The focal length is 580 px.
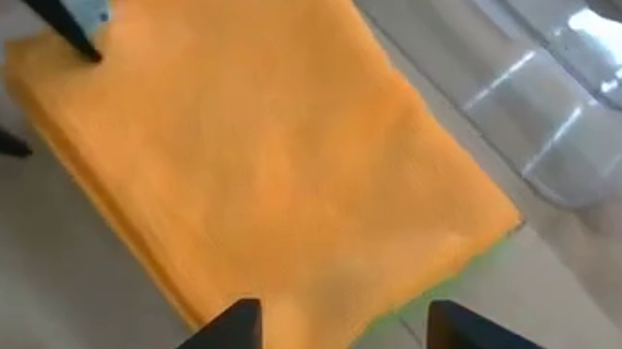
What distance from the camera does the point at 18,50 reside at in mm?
252

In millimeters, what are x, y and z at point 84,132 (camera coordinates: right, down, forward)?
(-96, -18, 248)

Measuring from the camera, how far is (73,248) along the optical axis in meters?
0.263

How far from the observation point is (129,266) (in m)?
0.264

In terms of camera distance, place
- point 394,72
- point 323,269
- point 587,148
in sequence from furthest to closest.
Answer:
point 587,148
point 394,72
point 323,269

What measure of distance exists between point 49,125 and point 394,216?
0.509 ft

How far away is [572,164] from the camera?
32.3 centimetres

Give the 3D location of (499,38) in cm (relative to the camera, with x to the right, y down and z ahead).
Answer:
(10.9, -7.8, 34.3)

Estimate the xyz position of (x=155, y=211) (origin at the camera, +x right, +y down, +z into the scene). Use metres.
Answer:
(-0.066, 0.016, 0.245)

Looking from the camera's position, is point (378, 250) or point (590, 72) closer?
point (378, 250)

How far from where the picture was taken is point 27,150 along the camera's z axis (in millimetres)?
256

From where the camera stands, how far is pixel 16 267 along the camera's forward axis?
0.256 m

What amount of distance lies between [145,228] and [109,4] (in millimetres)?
105

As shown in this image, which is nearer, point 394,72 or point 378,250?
point 378,250

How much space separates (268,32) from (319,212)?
0.298 ft

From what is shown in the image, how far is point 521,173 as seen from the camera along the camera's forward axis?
0.316m

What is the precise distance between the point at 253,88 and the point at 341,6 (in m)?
0.060

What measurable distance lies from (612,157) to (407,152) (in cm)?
13.5

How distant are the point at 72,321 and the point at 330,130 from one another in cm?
14.6

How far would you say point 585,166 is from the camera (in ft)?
1.064

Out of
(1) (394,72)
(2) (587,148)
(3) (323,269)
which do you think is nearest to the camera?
(3) (323,269)

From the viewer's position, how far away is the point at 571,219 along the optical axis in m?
0.312
